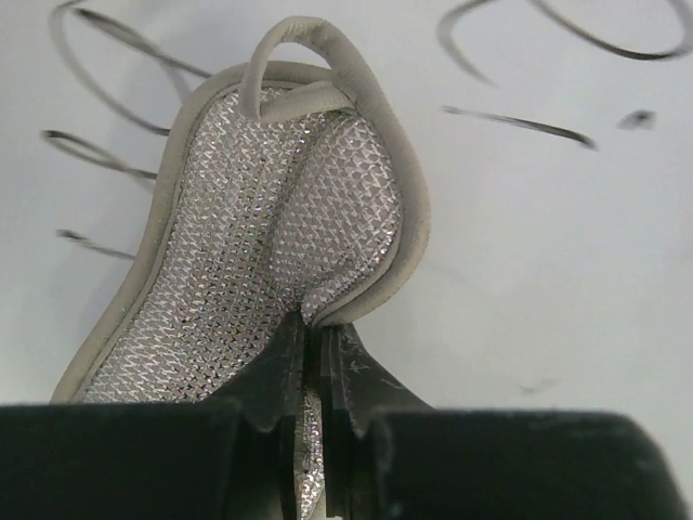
The distance between the camera and the surface at (571, 355) comes out to 6.5 inches.
The camera is separated from the surface at (216, 382) by 5.6 inches.
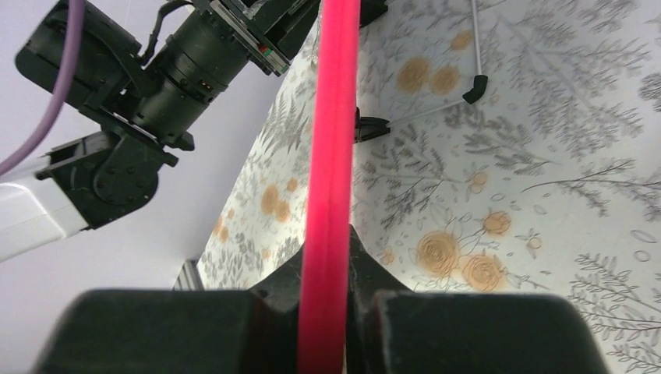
The distance between the camera and the surface at (127, 242) comes out to 23.7 inches.
The camera is separated from the surface at (27, 247) by 9.7 inches.
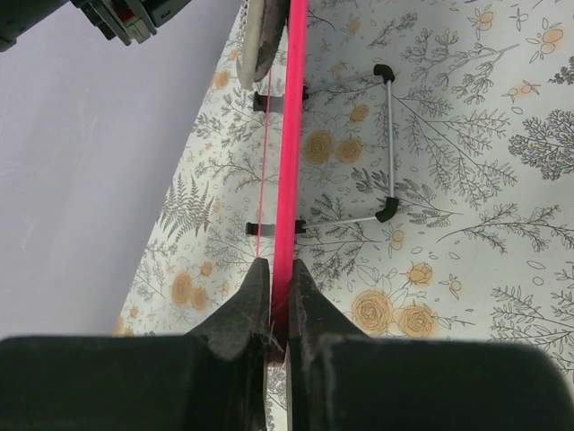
The distance between the camera and the surface at (573, 197) comes out to 10.6 inches.
The camera is separated from the surface at (521, 82) by 12.1 inches.
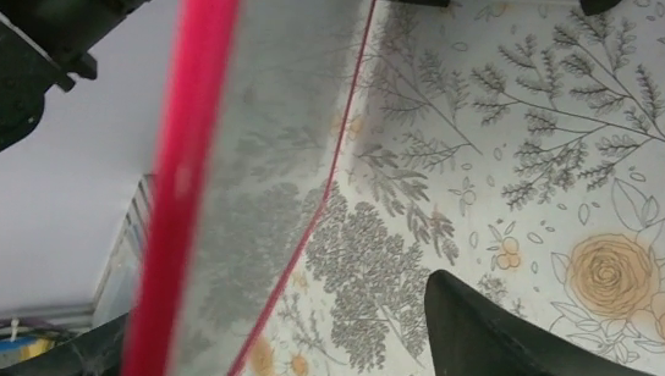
The distance between the camera and the surface at (102, 103) comes out to 22.1 inches.
The camera is separated from the surface at (369, 162) by 14.4 inches.
